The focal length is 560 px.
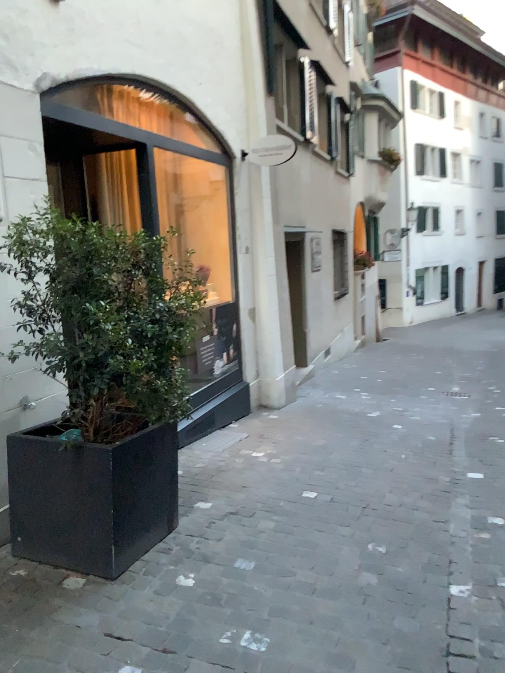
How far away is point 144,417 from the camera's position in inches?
104

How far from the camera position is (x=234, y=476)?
3.85 m

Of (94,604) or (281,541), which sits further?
(281,541)

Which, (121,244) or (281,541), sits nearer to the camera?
(121,244)

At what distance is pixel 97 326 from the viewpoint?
7.54 ft

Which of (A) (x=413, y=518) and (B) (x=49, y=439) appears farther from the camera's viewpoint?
(A) (x=413, y=518)

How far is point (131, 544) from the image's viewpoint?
2.66m

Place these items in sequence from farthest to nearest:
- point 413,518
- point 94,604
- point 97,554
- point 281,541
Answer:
point 413,518
point 281,541
point 97,554
point 94,604

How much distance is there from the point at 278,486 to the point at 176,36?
3473 millimetres

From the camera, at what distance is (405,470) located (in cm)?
405

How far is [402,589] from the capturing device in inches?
96.6

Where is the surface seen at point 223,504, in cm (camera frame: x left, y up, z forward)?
(17, -105, 334)

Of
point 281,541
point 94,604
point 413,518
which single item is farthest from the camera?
point 413,518

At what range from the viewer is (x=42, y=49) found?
3016mm

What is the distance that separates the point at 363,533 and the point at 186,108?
349 centimetres

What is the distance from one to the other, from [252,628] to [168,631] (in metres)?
0.32

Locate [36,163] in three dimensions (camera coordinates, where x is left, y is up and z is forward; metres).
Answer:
(1.13, 0.88, 2.94)

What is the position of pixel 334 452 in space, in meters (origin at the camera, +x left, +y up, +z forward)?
(-0.66, -0.98, 4.43)

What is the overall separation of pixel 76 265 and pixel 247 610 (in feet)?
5.46

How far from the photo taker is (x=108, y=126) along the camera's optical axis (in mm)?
3537

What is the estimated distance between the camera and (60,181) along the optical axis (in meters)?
4.08

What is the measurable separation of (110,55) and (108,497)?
8.99 feet

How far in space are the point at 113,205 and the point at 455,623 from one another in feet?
12.6
